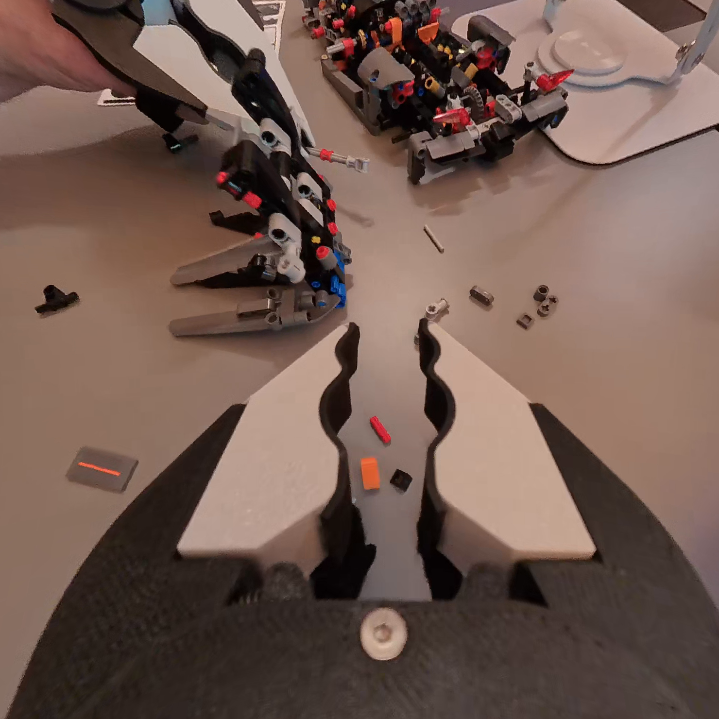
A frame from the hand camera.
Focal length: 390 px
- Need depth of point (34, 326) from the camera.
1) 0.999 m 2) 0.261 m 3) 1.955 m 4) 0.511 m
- 2
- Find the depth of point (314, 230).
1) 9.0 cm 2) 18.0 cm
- 2
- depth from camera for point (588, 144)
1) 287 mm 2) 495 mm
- 1
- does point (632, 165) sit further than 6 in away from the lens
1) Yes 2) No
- 1
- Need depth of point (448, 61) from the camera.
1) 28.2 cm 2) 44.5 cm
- 1
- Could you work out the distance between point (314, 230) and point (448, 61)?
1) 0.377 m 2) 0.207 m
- 2
